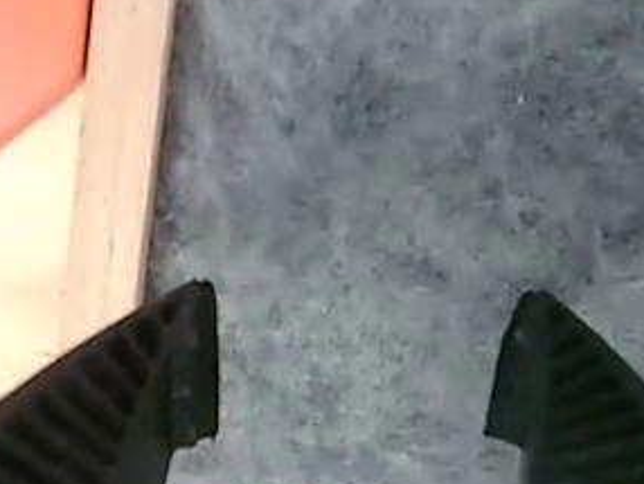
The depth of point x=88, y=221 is 15 centimetres.
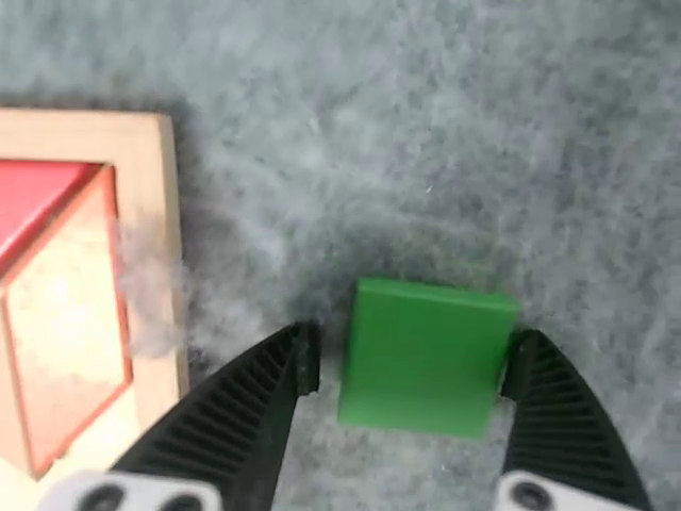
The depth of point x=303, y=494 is 14 centimetres.
